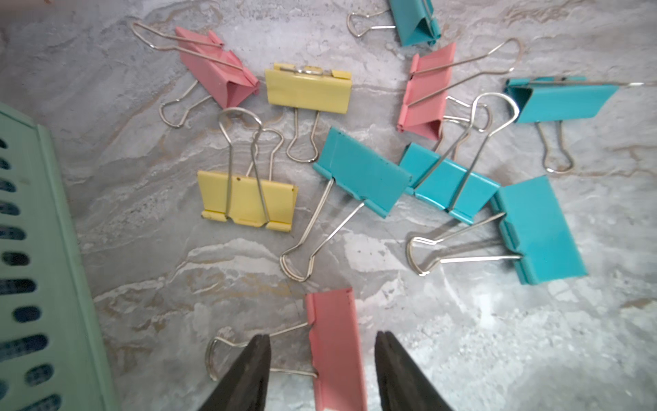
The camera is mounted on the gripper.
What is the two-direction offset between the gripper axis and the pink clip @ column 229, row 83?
Left 5.4 centimeters, up 8.9 centimeters.
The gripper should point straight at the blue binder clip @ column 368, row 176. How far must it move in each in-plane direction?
Right 2.3 centimeters, up 4.9 centimeters.
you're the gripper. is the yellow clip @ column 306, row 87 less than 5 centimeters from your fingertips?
No.
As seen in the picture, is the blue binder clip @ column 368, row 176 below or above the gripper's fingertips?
Above.
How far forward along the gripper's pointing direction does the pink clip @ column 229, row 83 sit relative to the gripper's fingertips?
8.8 centimeters.
